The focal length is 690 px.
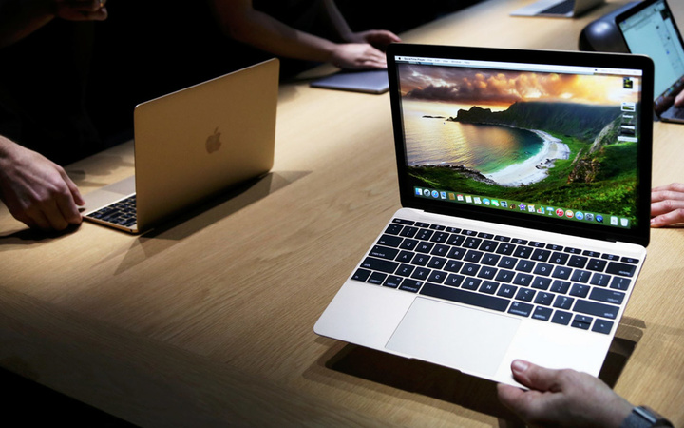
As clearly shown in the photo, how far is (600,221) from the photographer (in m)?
0.99

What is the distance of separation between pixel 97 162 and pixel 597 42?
4.48ft

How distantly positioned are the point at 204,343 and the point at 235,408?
16 cm

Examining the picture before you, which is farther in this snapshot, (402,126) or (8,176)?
(8,176)

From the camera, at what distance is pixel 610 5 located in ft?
9.25

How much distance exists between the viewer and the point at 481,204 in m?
1.08

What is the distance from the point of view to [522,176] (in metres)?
1.04

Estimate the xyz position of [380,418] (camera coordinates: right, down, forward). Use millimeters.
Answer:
(47, 251, 850)

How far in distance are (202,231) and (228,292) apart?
0.25m

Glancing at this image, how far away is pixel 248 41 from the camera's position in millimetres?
2379

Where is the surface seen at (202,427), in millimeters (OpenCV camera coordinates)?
(-173, 265, 855)

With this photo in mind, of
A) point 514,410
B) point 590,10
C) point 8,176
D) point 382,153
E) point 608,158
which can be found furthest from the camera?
point 590,10

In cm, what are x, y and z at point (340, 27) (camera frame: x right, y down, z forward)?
(-1, -74, 272)

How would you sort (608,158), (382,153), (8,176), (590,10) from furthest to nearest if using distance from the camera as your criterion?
(590,10) > (382,153) > (8,176) > (608,158)

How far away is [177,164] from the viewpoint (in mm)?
1337

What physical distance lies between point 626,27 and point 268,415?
129cm

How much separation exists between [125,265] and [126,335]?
0.76 feet

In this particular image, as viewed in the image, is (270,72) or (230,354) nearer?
(230,354)

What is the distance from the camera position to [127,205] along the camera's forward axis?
4.75 ft

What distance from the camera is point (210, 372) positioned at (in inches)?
37.6

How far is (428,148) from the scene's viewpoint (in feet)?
3.60

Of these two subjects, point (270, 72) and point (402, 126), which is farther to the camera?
point (270, 72)

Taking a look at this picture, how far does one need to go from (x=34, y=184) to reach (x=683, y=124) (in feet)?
4.76
